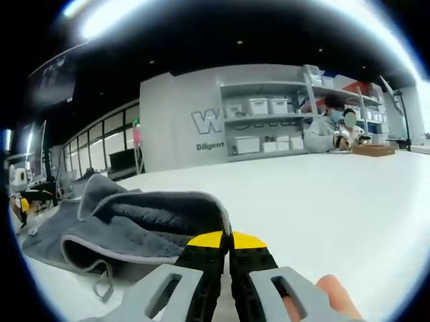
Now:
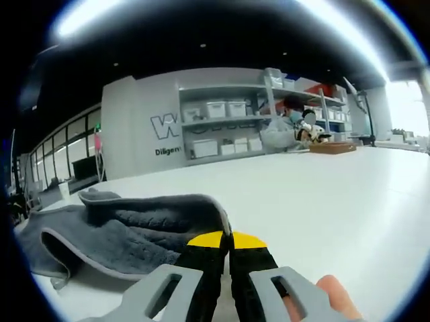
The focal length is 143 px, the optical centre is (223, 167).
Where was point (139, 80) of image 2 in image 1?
[177, 77]
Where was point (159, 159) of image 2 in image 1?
[200, 154]
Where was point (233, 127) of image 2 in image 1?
[275, 125]
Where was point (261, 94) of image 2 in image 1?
[301, 92]
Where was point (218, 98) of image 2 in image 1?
[259, 95]
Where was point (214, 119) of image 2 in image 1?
[256, 116]
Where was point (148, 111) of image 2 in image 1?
[188, 107]
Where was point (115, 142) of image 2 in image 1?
[155, 136]
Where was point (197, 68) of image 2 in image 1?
[235, 64]
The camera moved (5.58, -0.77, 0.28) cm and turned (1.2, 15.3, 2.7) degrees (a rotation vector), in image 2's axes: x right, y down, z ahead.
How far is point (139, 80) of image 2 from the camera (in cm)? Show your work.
Match in image 1: (177, 77)
Lens distortion: too large to triangulate
Depth ≈ 211.2 cm
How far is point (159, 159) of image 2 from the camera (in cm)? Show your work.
Match in image 1: (200, 154)
Lens distortion: too large to triangulate
Depth ≈ 247.1 cm
